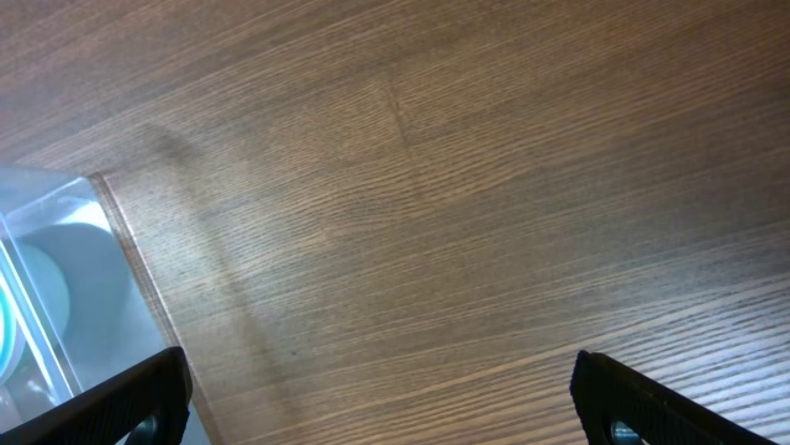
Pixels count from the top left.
[request] How far should the end effector advance along its axis to be level with the container @ [80, 333]?
[reply] 7.1 inches
[request] Tell me whether the container @ [80, 333] is left or right of the end effector.
[reply] left
